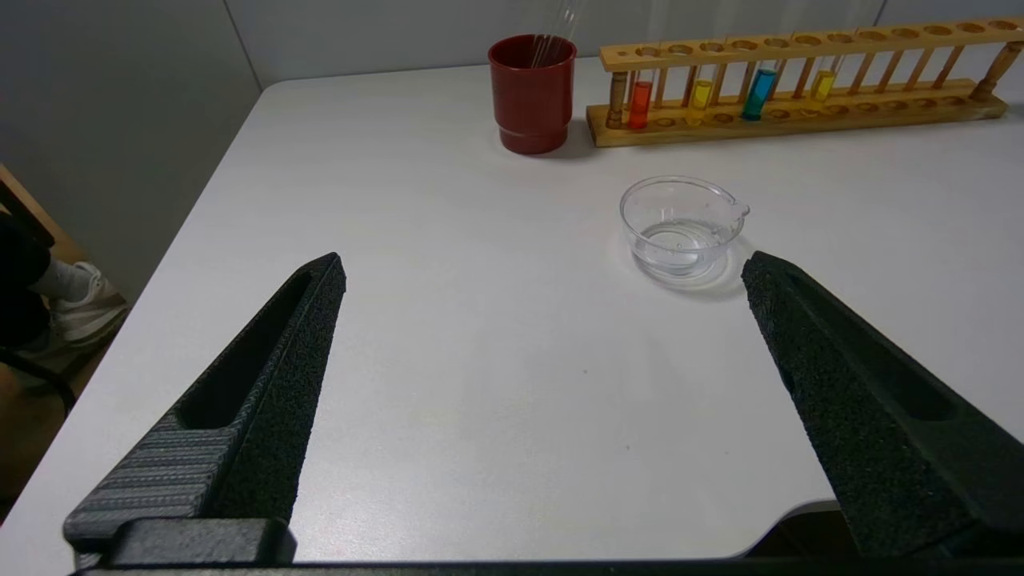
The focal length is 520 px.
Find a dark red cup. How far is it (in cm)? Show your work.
Location: (531, 90)
Edge pixels: (524, 154), (533, 35)
Size in the image = √((533 − 524)² + (154 − 35)²) = 119 px
Actual size ≈ 11.4 cm
Distance from the camera = focal length × actual size / size in the image = 520 × 11.4 / 119 = 49.8 cm
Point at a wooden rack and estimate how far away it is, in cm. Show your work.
Location: (937, 101)
Edge pixels: (803, 33), (810, 131)
Size in the image = √((810 − 803)² + (131 − 33)²) = 98 px
Actual size ≈ 9.2 cm
Distance from the camera = focal length × actual size / size in the image = 520 × 9.2 / 98 = 48.8 cm
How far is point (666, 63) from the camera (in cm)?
45.0
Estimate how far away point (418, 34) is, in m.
0.642
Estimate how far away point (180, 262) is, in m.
0.431
